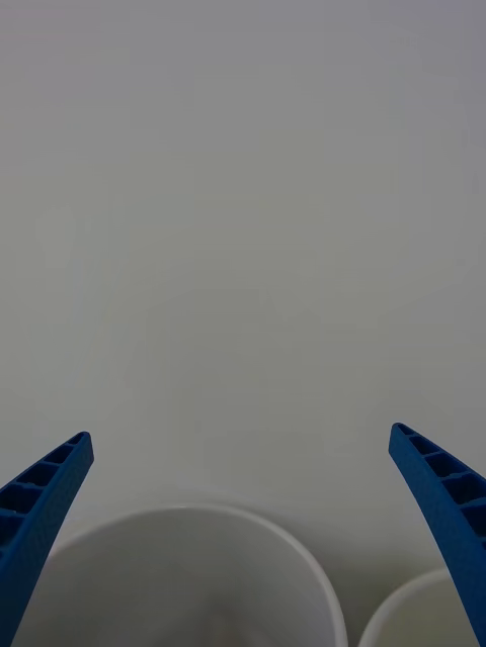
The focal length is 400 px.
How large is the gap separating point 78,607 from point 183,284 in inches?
10.09

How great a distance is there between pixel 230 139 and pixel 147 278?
136 mm

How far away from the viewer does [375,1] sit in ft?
0.97

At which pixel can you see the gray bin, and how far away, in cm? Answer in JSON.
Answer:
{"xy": [192, 519], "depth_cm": 31.0}

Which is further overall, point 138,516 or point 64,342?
point 64,342

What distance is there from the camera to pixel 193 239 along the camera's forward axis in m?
0.33

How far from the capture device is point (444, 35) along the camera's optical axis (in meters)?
0.28

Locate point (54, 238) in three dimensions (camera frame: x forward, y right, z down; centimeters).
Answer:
(36.0, -17.1, -7.9)

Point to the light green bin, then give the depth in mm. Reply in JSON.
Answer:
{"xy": [405, 608], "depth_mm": 224}

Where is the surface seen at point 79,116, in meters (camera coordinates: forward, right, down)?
(0.351, -0.144, -0.186)

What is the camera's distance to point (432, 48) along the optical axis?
11.27 inches

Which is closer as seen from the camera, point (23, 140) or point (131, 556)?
point (131, 556)

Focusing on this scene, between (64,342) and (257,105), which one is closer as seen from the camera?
(257,105)

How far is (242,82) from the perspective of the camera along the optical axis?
31.7cm

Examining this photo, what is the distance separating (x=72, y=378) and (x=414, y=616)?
311 millimetres

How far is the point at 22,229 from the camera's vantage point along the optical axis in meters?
0.37

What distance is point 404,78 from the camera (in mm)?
291

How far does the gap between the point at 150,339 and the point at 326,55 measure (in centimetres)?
26.7

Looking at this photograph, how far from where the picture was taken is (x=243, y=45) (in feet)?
1.04
